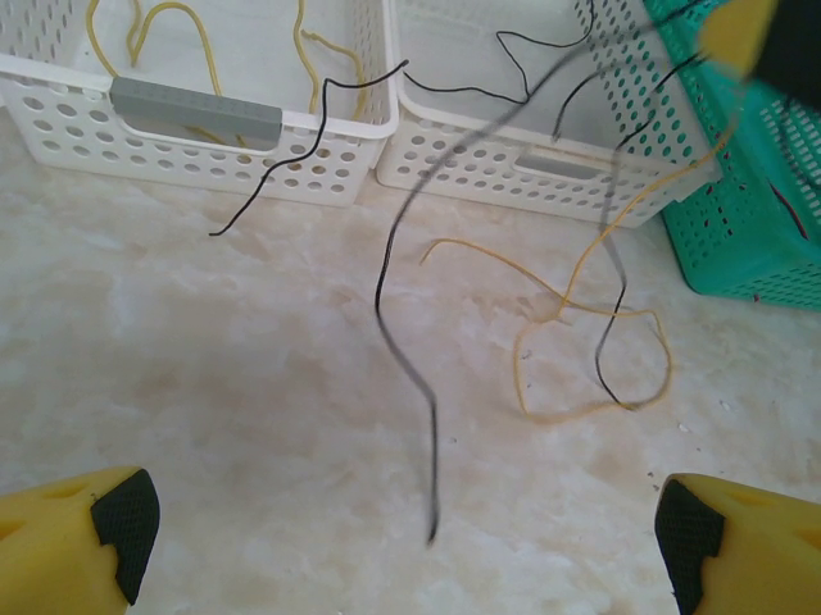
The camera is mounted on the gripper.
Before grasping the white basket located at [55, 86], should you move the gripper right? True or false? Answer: False.
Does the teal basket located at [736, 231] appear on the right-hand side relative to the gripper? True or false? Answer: True.
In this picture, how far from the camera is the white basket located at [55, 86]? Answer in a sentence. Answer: By my estimate, the white basket located at [55, 86] is 0.232 meters from the camera.
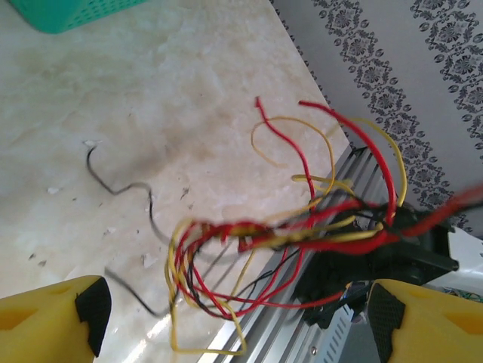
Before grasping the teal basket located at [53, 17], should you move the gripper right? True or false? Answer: False.
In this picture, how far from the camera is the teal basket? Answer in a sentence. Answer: By my estimate, the teal basket is 0.233 meters from the camera.
